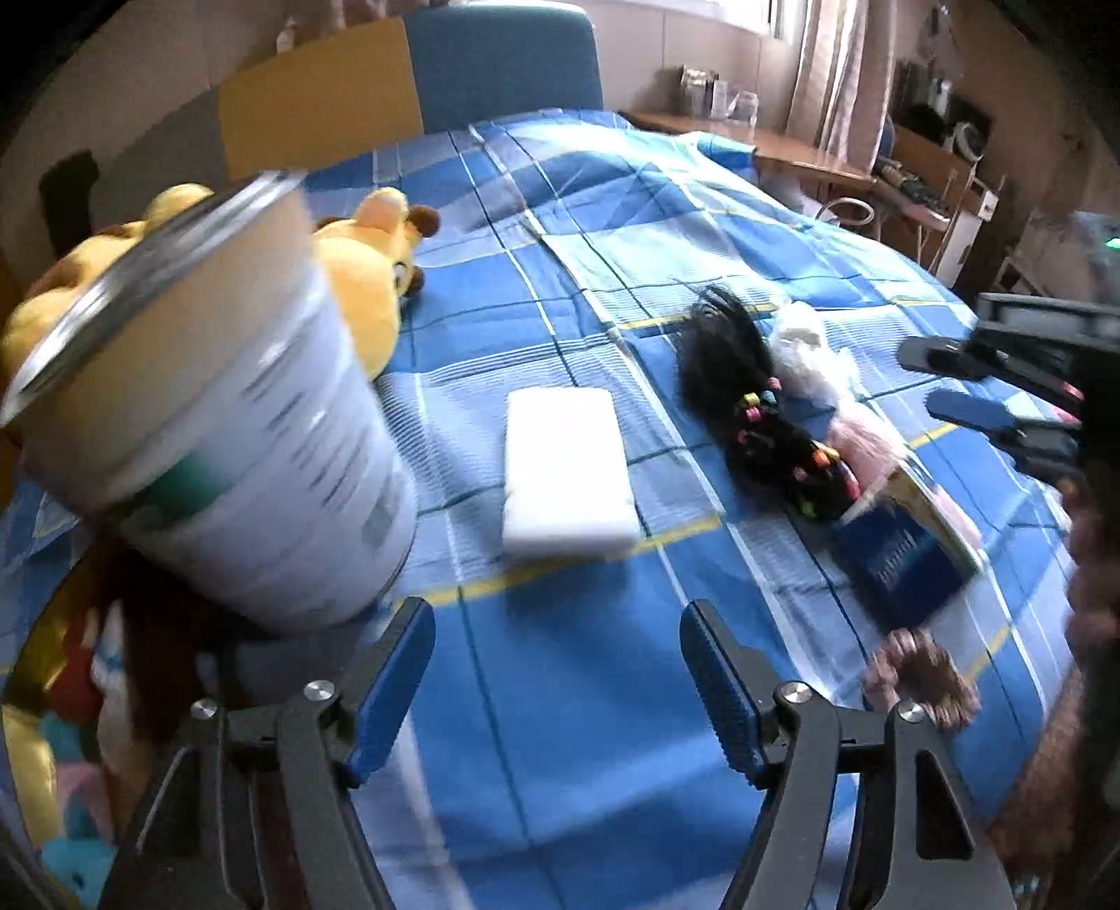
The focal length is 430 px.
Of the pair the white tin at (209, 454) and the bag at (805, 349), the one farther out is the bag.
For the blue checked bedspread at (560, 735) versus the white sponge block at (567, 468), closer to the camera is the blue checked bedspread.
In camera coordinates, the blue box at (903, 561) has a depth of 15 centimeters.
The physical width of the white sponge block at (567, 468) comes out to 6 centimeters.
